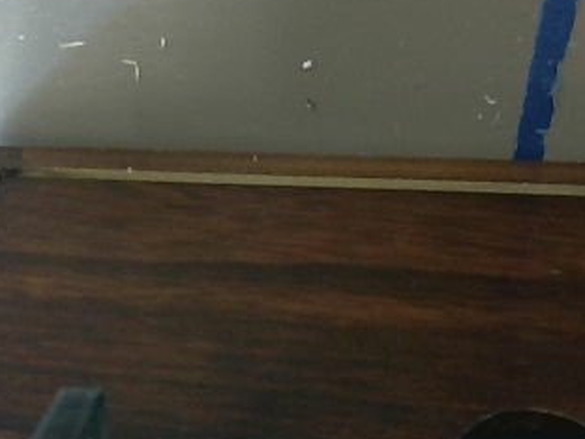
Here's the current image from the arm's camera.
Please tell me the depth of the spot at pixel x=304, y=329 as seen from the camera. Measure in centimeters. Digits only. 22.9
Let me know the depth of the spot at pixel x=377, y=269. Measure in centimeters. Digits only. 24.5
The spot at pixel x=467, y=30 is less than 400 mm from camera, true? yes
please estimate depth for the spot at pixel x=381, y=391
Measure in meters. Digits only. 0.214
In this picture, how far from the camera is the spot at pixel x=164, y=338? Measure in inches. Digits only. 8.9
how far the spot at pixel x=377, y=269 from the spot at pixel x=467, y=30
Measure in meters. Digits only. 0.074
